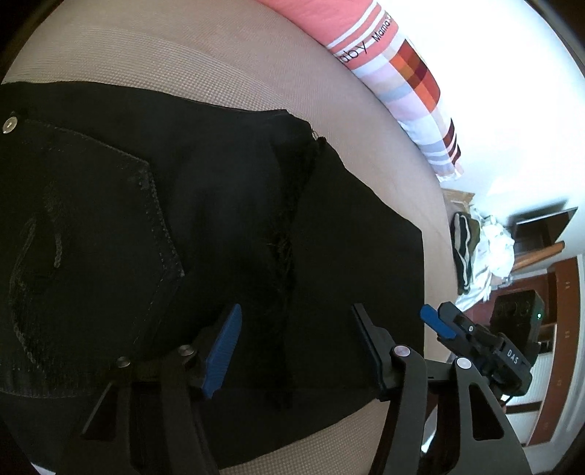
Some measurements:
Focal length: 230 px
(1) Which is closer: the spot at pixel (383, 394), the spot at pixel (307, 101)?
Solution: spot at pixel (383, 394)
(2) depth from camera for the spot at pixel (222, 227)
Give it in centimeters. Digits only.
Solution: 11.5
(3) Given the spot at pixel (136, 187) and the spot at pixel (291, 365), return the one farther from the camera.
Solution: spot at pixel (291, 365)
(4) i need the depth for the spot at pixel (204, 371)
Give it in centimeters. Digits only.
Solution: 6.4
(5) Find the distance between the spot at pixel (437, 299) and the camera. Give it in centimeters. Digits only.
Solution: 40.8
